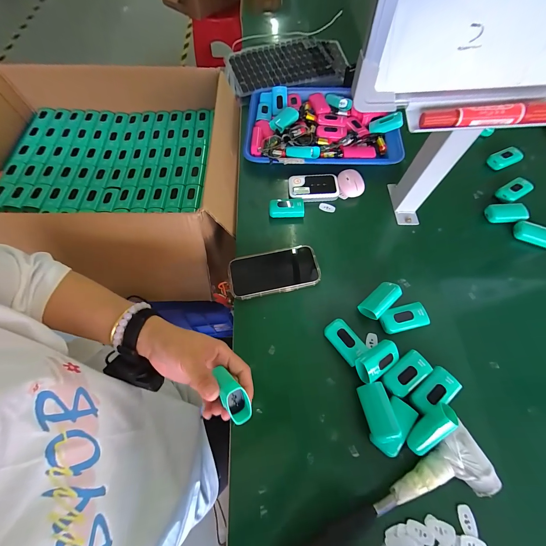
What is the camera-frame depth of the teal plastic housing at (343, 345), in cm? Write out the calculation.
Edge pixels: (329, 323), (358, 356)
Real size across the view ≈ 6.6 cm
Size in pixels = √((358 − 329)² + (356 − 323)²) = 44 px
Focal length ≈ 260 px
Depth = focal length × real size / size in pixels = 260 × 6.6 / 44 = 39.0 cm
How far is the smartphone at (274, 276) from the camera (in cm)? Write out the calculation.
Edge pixels: (229, 281), (318, 263)
Real size across the view ≈ 15.4 cm
Size in pixels = √((318 − 229)² + (281 − 263)²) = 91 px
Depth = focal length × real size / size in pixels = 260 × 15.4 / 91 = 44.0 cm
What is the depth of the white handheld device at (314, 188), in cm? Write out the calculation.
Edge pixels: (288, 189), (338, 186)
Real size across the view ≈ 10.1 cm
Size in pixels = √((338 − 288)² + (189 − 186)²) = 50 px
Depth = focal length × real size / size in pixels = 260 × 10.1 / 50 = 52.5 cm
